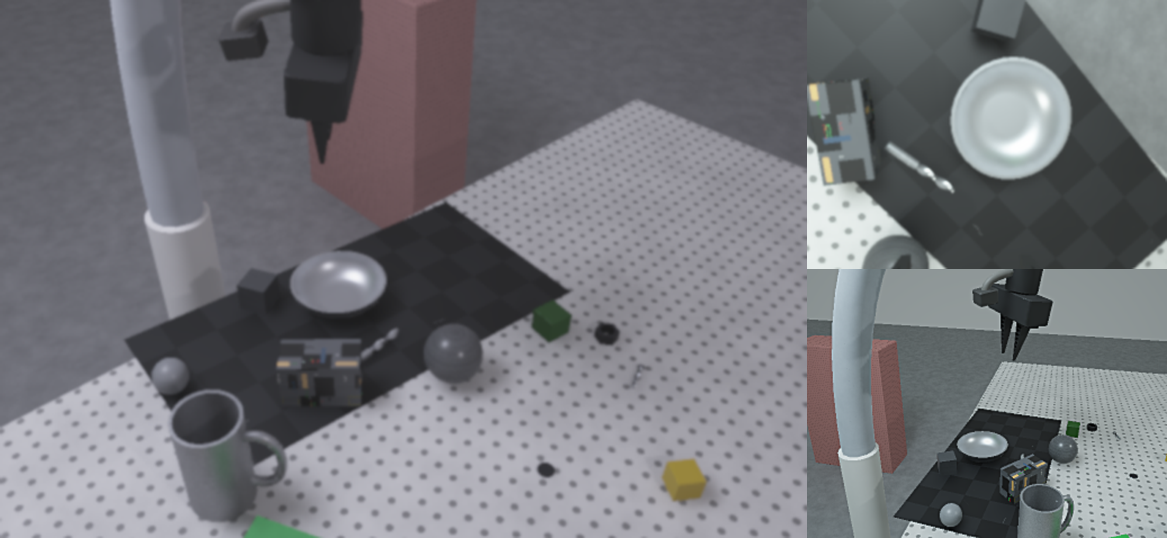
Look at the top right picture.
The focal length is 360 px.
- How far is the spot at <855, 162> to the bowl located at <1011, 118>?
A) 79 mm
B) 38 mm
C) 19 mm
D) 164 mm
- D) 164 mm
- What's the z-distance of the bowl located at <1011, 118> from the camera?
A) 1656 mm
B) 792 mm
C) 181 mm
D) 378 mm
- D) 378 mm
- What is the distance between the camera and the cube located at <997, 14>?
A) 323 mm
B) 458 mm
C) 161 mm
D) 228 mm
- A) 323 mm
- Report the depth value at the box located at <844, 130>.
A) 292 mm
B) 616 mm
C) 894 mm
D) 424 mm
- A) 292 mm
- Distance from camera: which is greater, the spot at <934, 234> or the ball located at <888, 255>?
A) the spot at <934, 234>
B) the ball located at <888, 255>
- A) the spot at <934, 234>
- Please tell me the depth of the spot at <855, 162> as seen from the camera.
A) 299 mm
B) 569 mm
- A) 299 mm
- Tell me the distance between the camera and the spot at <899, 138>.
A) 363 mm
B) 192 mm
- A) 363 mm
